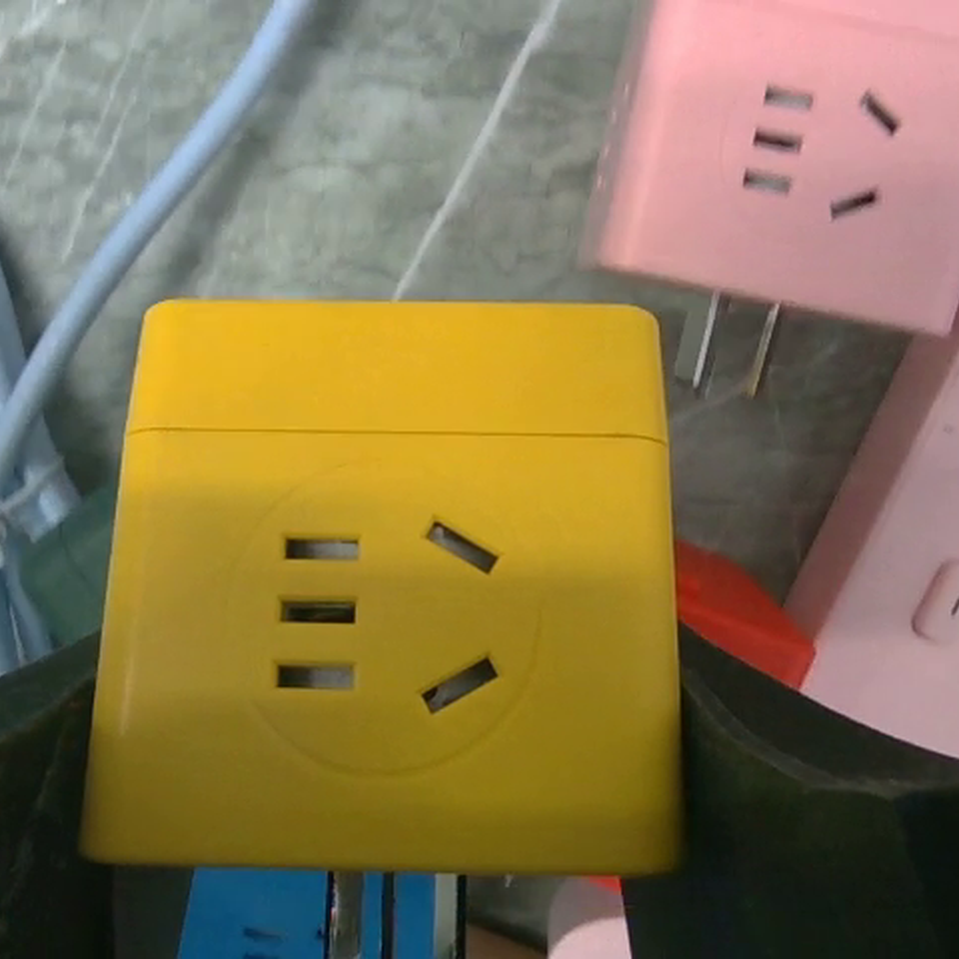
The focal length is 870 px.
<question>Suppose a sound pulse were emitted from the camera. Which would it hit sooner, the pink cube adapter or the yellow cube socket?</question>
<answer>The yellow cube socket.</answer>
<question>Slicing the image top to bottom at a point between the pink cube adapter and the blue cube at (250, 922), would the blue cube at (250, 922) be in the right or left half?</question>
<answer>Left.</answer>
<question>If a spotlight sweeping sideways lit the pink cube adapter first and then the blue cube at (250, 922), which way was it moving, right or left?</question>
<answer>Left.</answer>
